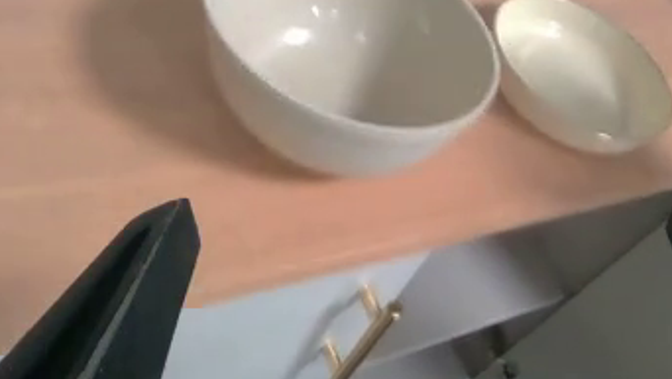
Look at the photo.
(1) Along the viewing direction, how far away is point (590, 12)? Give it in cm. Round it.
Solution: 44
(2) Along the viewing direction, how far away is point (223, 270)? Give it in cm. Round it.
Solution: 23
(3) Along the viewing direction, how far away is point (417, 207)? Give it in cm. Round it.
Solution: 28
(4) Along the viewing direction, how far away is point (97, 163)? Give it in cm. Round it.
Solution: 24
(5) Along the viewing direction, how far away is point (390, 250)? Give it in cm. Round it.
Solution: 26
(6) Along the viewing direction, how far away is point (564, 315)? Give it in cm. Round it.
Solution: 79
